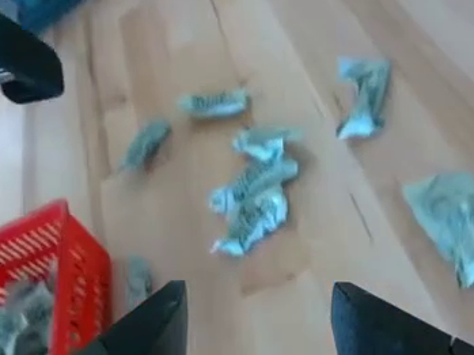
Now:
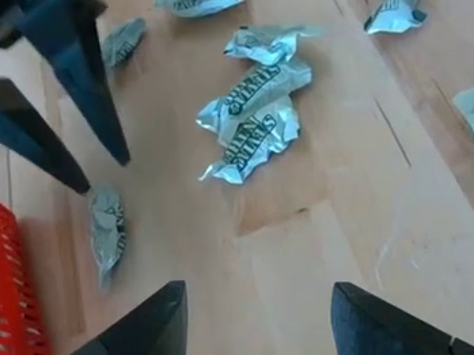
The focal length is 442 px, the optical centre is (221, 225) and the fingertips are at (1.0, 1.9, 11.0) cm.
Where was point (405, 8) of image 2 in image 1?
[367, 117]
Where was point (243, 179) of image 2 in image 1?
[244, 251]
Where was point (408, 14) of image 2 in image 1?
[370, 121]
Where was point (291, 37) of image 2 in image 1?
[279, 139]
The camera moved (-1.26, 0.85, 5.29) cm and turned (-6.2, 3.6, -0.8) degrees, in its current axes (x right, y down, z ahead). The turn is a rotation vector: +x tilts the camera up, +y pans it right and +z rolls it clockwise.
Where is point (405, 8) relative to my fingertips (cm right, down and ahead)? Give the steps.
Same point in image 1: (367, 117)
Lens distortion: small
Without the rotation = (367, 117) rotated by (6.2, -3.6, 0.8) degrees = (343, 69)
Disparity in x = 343 - 405 = -62 px
Pixels from centre = 343 - 221 = 122 px
Depth = (focal length × move right - pixels from centre × move ahead) / disparity = (442 × (-1.26) - 122 × 5.29) / (-62) = (-556.92 - 645.38) / (-62) = -1202.3 / (-62) = 19.4 cm
Right of the camera = (x - centre x) × depth / focal length = (405 - 221) × 19.4 / 442 = 8.1 cm
Down from the camera = (y - centre y) × depth / focal length = (8 - 225) × 19.4 / 442 = -9.5 cm
Offset = (right, down, depth) - fingertips = (8.1, -9.5, 19.4) - (1.0, 1.9, 11.0) = (7.1, -11.4, 8.4) cm
If I closed now, would that point be between the fingertips? no
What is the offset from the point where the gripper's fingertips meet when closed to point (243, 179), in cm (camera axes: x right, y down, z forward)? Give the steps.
Same point in image 1: (244, 251)
Lens distortion: small
Without the rotation = (244, 251) rotated by (6.2, -3.6, 0.8) degrees = (216, 203)
Disparity in x = 216 - 243 = -27 px
Pixels from centre = 216 - 221 = -5 px
Depth = (focal length × move right - pixels from centre × move ahead) / disparity = (442 × (-1.26) - (-5) × 5.29) / (-27) = (-556.92 - (-26.45)) / (-27) = -530.47 / (-27) = 19.6 cm
Right of the camera = (x - centre x) × depth / focal length = (243 - 221) × 19.6 / 442 = 1.0 cm
Down from the camera = (y - centre y) × depth / focal length = (179 - 225) × 19.6 / 442 = -2.0 cm
Offset = (right, down, depth) - fingertips = (1.0, -2.0, 19.6) - (1.0, 1.9, 11.0) = (0.0, -3.9, 8.6) cm
If I closed now, would that point be between the fingertips? no
